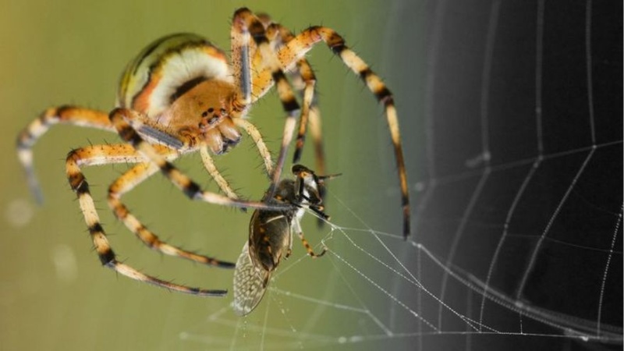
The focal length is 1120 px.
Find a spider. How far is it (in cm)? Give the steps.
Pixel: (201, 120)
Edges: (36, 195), (357, 58)
Size in pixels = √((357 - 36)² + (195 - 58)²) = 349 px
True size ≈ 2.6 cm
Depth = focal length × true size / size in pixels = 1120 × 2.6 / 349 = 8.3 cm
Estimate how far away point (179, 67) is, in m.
0.09
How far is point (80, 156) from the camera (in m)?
0.08
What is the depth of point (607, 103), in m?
0.08
